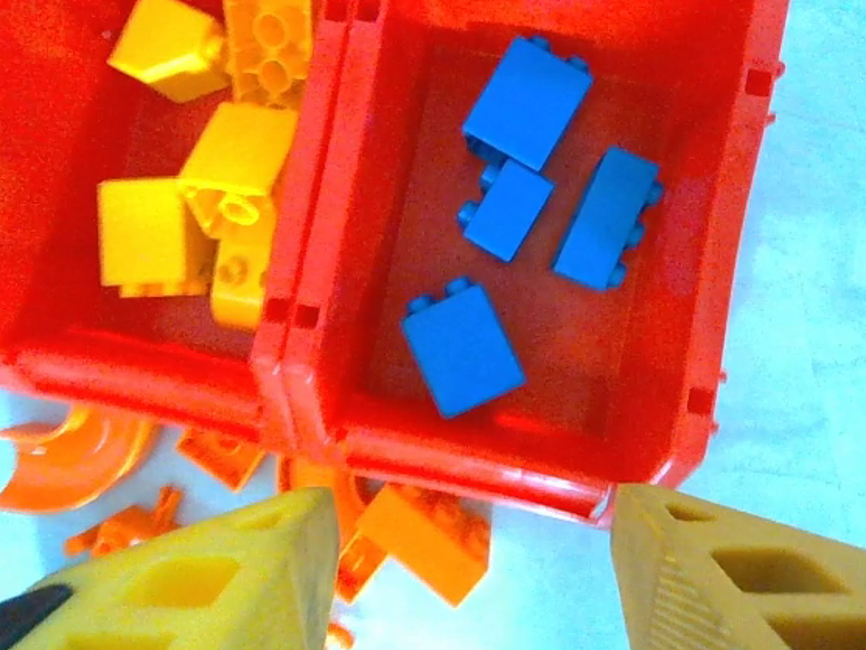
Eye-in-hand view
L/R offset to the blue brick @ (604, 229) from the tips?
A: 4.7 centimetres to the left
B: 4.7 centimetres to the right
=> B
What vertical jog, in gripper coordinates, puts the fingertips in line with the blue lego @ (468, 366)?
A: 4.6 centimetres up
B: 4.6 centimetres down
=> B
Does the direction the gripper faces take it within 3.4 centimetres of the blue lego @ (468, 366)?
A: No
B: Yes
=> A
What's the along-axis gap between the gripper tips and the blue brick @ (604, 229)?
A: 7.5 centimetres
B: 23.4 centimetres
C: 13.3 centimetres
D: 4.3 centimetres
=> C
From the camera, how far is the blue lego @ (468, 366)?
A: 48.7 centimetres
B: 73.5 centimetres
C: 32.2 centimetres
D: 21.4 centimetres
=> D
